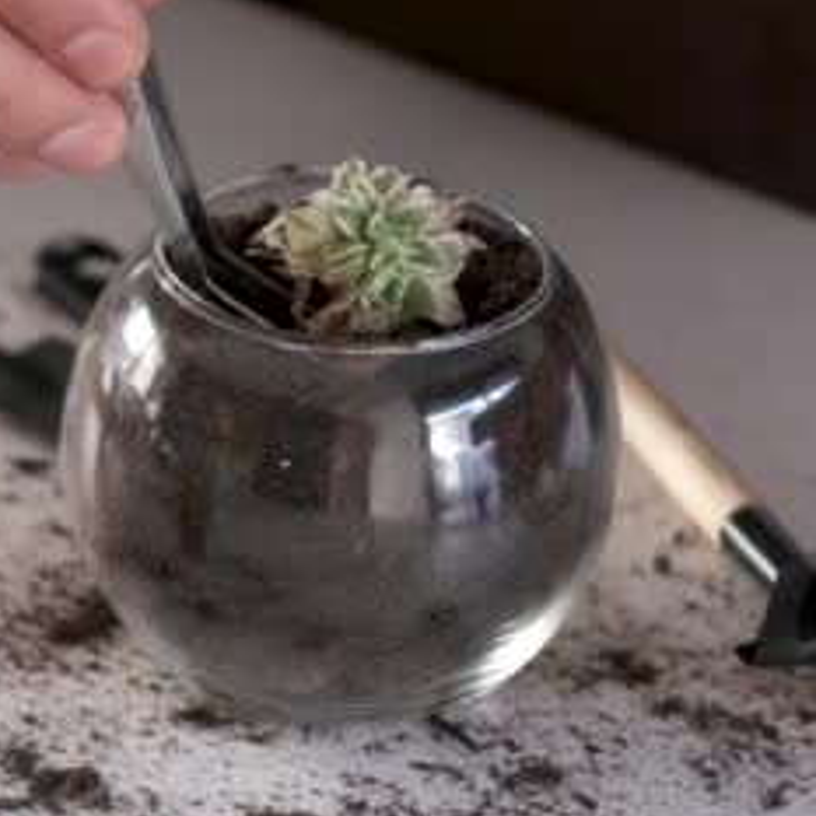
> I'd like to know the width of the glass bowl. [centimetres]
Around 10.3 cm
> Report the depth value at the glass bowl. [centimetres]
Around 89.9 cm
